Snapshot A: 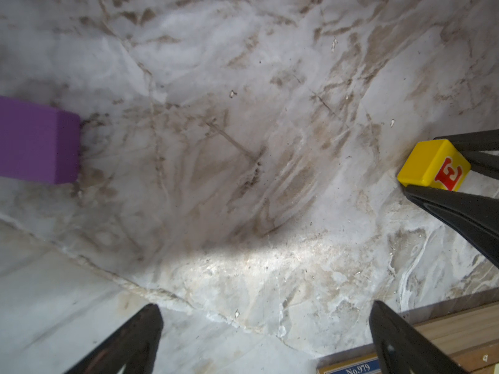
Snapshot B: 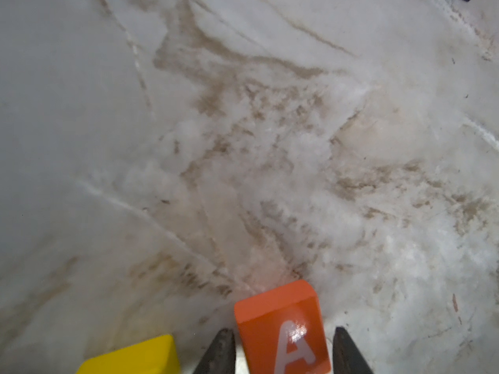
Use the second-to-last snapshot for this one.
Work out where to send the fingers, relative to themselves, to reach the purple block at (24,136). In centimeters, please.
10 to the left; 7 up; 2 forward
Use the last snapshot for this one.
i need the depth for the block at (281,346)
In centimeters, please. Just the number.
9
